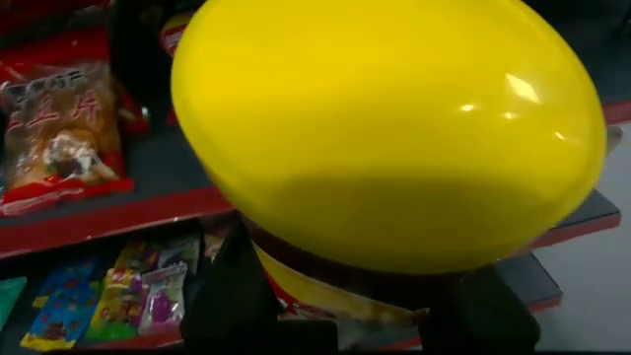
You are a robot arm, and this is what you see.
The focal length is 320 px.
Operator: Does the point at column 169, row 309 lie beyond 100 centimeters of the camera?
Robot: No.
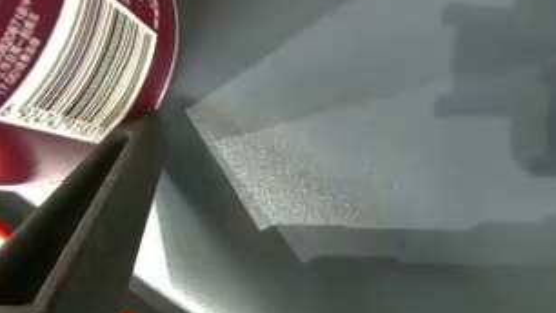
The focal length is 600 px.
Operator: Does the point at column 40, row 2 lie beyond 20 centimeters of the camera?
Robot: No.
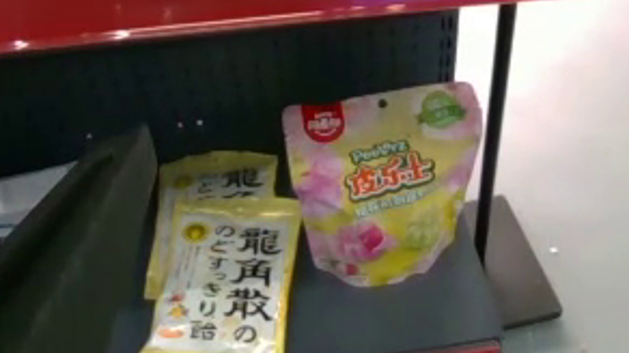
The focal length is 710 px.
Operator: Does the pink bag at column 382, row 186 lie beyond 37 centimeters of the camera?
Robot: Yes.
